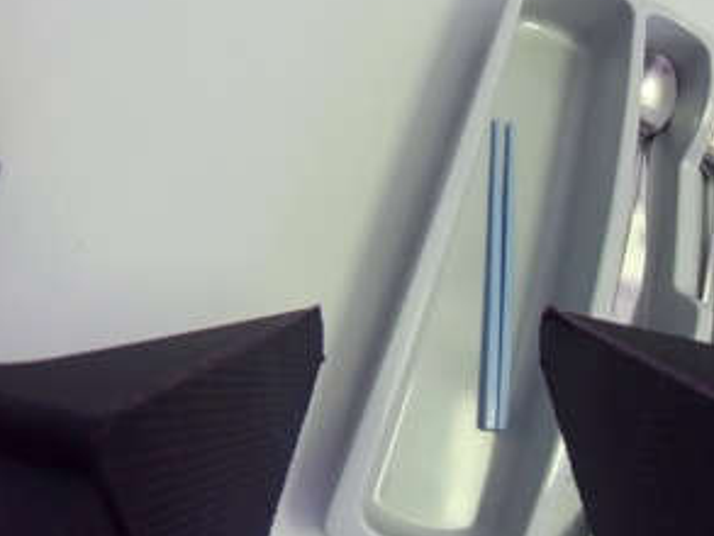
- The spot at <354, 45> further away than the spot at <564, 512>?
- Yes.
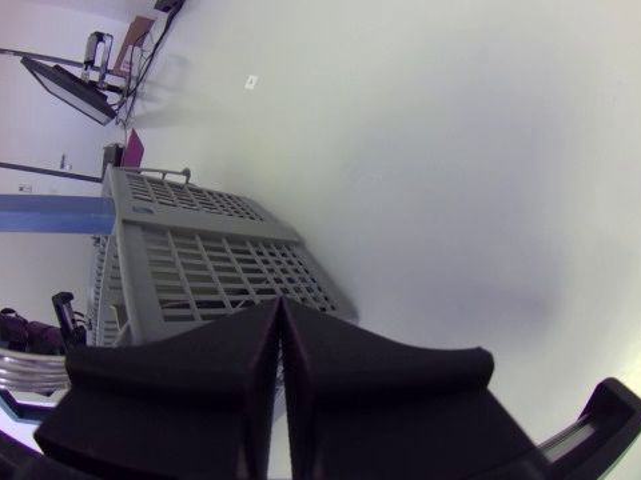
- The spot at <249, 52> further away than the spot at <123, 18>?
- No.
